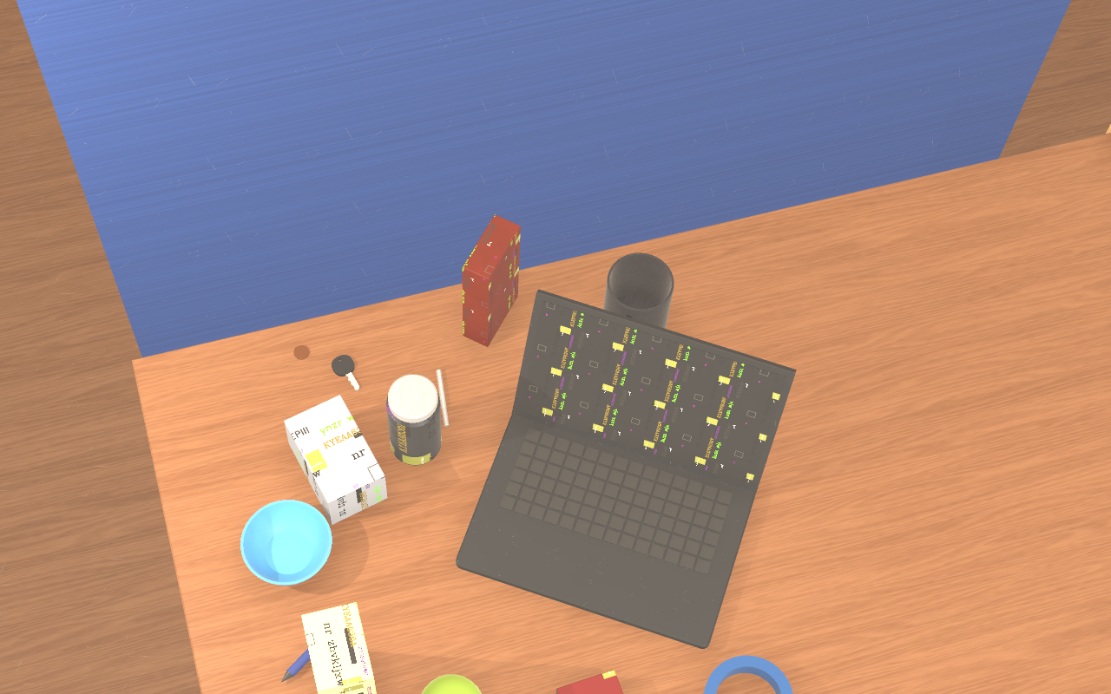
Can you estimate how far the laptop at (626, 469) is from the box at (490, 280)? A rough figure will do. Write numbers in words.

Twenty-nine centimetres

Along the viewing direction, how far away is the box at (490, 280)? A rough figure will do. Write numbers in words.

Two hundred nineteen centimetres

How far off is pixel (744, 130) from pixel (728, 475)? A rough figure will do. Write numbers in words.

Sixty-three centimetres

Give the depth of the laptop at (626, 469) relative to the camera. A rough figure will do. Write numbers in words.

Two hundred twenty-five centimetres

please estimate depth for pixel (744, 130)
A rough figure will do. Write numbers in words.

Two hundred sixty-five centimetres

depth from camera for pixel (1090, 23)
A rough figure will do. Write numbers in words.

Three hundred forty-one centimetres

